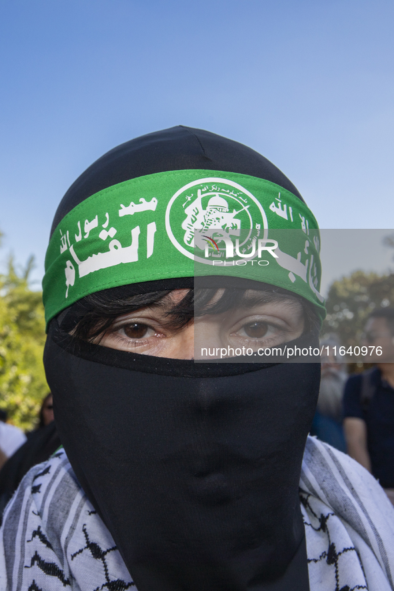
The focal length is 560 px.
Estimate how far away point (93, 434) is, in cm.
32.3
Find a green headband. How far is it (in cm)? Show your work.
Pixel: (185, 236)
Edge pixels: (49, 246), (317, 228)
Size in the image = √((317 − 49)² + (246 − 228)²) = 269 px
Physical size ≈ 16.5 cm
Depth = focal length × physical size ÷ size in the image = 560 × 16.5 ÷ 269 = 34.3 cm
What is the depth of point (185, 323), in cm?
33.1
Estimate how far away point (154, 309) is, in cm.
33.2
